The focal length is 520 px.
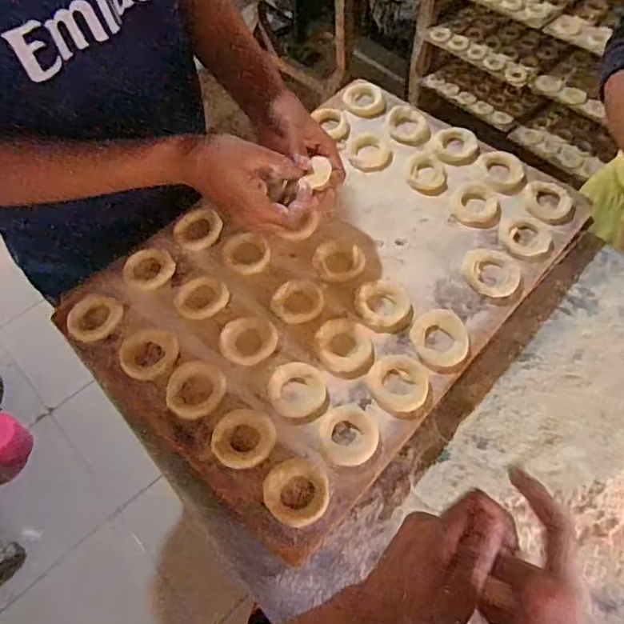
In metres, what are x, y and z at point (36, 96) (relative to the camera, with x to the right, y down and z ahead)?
(-0.311, -0.244, 0.587)

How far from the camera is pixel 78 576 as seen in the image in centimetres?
140.0

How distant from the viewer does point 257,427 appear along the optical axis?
0.554 m

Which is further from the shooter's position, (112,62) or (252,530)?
(112,62)

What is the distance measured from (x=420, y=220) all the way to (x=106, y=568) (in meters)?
1.306

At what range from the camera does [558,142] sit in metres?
1.687

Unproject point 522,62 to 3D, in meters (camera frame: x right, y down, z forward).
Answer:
(0.676, -0.802, 1.672)

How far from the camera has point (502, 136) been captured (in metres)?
1.795

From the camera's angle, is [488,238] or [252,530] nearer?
[252,530]

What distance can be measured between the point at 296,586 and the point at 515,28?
1.860 m

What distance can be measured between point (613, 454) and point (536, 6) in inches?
56.30

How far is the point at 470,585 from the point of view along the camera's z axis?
1.110 ft

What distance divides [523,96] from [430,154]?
129.0 cm

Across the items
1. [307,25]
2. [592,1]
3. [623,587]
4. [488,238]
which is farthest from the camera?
[307,25]

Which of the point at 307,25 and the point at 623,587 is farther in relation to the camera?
the point at 307,25

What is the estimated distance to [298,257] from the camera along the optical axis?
2.181ft

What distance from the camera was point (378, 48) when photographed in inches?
77.70

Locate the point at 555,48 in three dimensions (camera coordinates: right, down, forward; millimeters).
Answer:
(781, -845, 1665)

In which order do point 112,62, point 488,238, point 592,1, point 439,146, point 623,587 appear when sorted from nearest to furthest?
point 623,587
point 112,62
point 488,238
point 439,146
point 592,1

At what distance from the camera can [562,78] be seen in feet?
5.236

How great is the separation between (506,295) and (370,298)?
16.4cm

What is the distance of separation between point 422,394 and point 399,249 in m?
0.194

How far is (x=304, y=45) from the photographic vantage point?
2.510 metres
